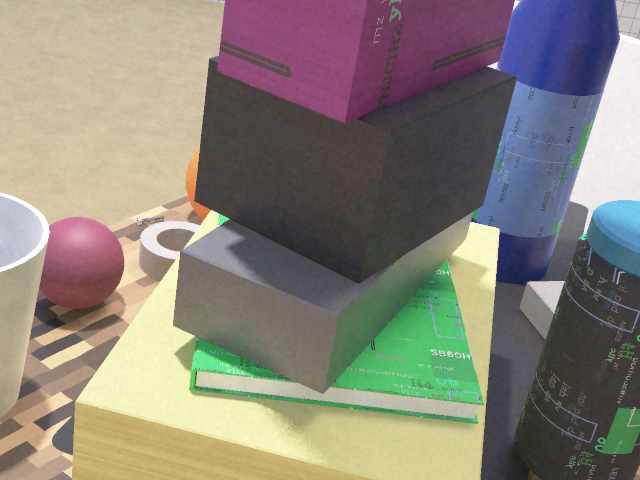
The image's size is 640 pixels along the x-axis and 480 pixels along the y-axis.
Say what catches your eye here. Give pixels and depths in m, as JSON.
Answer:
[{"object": "box", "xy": [350, 168], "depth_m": 0.387}]

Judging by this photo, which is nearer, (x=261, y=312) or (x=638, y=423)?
(x=261, y=312)

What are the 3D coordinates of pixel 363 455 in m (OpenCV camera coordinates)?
(0.018, 0.087, 0.388)

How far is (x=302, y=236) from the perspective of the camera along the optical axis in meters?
0.413

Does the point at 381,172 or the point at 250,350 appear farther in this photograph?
the point at 250,350

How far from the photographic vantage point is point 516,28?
0.648 metres

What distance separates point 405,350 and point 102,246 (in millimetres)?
223

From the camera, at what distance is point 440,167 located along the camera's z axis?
1.394ft

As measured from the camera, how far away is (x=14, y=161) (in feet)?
7.141

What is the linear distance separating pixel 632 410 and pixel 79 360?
306 millimetres

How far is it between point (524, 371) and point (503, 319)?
60 mm

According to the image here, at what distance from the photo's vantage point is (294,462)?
38.2 centimetres

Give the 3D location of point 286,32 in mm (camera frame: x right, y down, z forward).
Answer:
(-13, -80, 370)

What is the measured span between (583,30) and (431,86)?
0.824ft

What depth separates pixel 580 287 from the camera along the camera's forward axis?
0.477 m

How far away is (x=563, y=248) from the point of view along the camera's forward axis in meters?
0.781

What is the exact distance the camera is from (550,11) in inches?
24.81

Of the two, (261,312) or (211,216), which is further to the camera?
(211,216)
